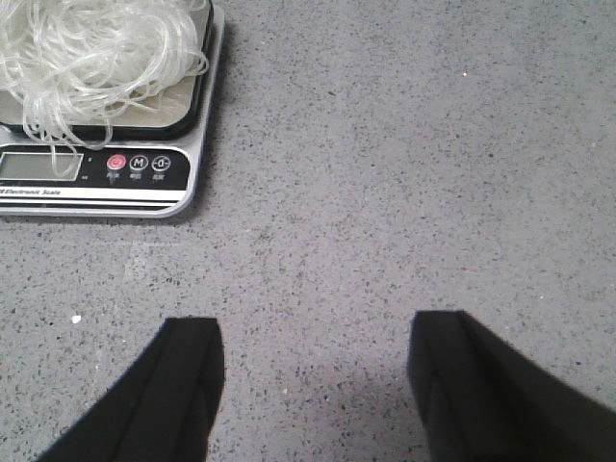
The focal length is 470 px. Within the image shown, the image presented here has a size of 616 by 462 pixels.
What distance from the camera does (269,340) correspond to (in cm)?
27.4

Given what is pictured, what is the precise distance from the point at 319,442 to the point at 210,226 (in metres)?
0.15

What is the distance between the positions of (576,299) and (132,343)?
0.858ft

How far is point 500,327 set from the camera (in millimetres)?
276

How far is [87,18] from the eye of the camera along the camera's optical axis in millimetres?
289

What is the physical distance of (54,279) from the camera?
0.29 metres

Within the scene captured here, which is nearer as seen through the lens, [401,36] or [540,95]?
[540,95]

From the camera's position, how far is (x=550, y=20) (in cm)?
41.5

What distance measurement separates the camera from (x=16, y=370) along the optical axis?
267 mm

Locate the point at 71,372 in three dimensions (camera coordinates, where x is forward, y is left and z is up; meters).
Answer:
(0.266, 0.130, -0.085)

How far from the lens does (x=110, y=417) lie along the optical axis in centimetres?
7.6

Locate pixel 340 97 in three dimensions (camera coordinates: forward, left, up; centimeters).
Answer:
(37.1, -2.7, 9.6)

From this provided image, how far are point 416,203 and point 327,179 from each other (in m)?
0.06

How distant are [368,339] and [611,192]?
199mm

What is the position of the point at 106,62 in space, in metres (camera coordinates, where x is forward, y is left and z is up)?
(0.286, 0.119, 0.095)

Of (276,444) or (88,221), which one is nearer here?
(276,444)

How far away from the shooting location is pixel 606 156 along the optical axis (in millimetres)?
339

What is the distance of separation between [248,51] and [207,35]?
0.05 metres

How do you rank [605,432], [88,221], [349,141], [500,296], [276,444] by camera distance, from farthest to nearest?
[349,141] → [88,221] → [500,296] → [276,444] → [605,432]

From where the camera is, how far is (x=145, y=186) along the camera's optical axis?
0.30m

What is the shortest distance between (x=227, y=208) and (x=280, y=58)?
15.0cm

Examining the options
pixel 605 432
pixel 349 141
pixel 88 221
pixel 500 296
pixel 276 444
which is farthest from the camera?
pixel 349 141

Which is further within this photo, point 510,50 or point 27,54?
point 510,50
